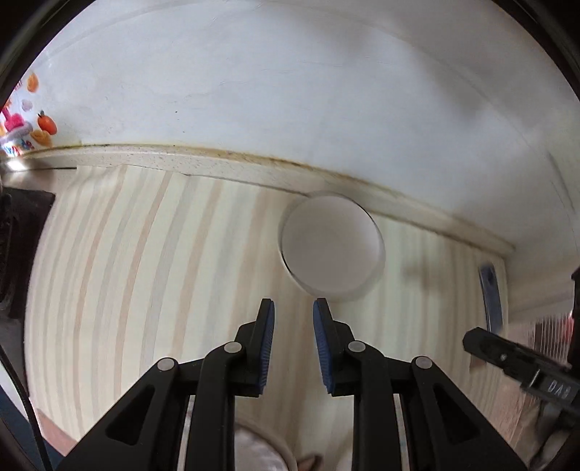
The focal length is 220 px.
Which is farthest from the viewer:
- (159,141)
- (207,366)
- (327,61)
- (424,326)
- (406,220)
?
(406,220)

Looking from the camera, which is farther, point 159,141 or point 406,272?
point 406,272

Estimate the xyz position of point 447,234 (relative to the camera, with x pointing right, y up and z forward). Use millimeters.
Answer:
(287, 22, 338)

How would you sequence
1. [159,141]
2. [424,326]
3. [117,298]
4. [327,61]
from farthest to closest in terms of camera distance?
[424,326] → [159,141] → [117,298] → [327,61]

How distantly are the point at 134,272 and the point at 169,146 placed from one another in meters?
0.17

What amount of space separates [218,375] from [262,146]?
0.24 m

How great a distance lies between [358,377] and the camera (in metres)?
0.07

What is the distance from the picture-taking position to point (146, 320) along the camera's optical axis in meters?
0.21

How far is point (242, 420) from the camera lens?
7.76 inches

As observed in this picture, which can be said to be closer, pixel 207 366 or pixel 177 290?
pixel 207 366

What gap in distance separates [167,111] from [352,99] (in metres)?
0.20

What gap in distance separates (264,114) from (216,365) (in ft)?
0.72

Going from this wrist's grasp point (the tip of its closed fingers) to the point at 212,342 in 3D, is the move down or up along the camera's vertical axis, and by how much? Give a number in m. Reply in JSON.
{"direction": "down", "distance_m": 0.072}

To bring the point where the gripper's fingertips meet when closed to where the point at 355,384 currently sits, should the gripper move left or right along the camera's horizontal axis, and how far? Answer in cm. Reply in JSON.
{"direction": "right", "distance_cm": 2.2}

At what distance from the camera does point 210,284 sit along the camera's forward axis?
240mm

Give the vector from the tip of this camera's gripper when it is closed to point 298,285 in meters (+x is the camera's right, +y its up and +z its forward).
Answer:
(0.007, -0.011, 0.129)

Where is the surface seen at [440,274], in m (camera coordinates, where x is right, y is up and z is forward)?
(0.247, -0.047, 0.310)

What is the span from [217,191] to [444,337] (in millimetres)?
410

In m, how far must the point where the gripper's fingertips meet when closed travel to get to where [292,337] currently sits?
0.13

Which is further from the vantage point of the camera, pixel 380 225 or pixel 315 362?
pixel 380 225

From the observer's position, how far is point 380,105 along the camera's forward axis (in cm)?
16.5

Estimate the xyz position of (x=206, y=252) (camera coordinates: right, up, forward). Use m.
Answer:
(-0.101, -0.007, 0.250)

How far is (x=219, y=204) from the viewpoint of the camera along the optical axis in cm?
27.0

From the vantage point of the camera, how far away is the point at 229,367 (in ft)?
0.23

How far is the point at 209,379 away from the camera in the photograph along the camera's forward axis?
2.36 inches

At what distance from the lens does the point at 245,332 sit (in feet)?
0.31

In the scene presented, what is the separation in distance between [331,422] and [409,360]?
139 millimetres
